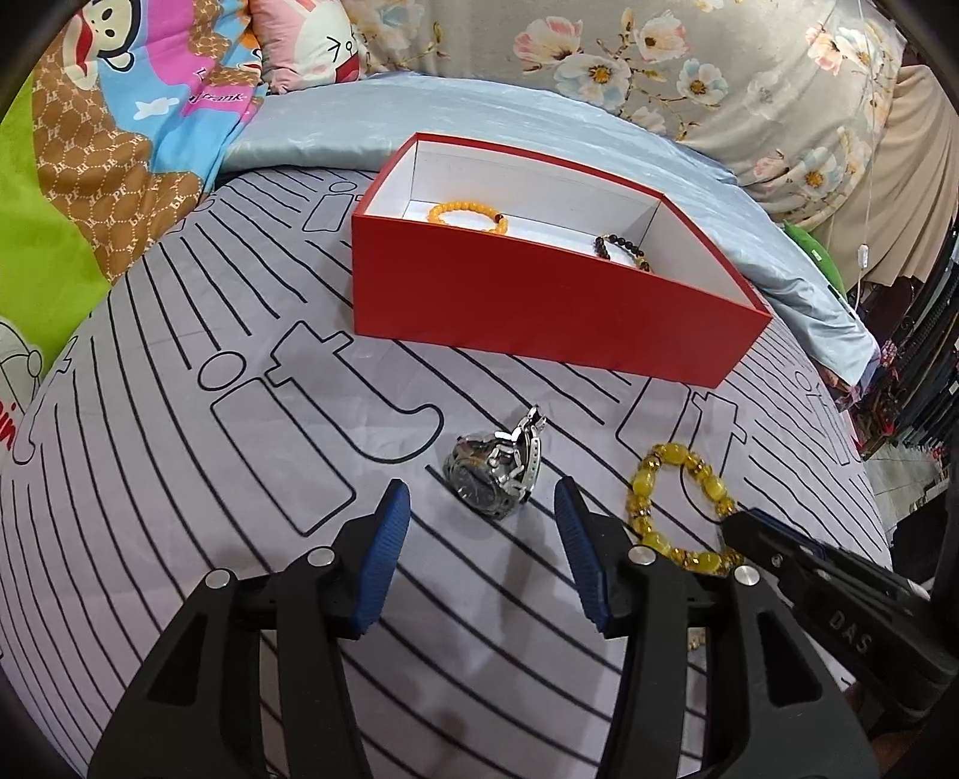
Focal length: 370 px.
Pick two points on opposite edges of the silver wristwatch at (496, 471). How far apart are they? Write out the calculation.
True size ≈ 3.8 cm
Edge pixels: (451, 490), (541, 453)
Size in pixels = √((541 - 451)² + (490 - 453)²) = 97 px
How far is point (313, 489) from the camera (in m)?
0.125
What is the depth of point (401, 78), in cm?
67.7
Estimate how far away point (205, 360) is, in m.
0.146
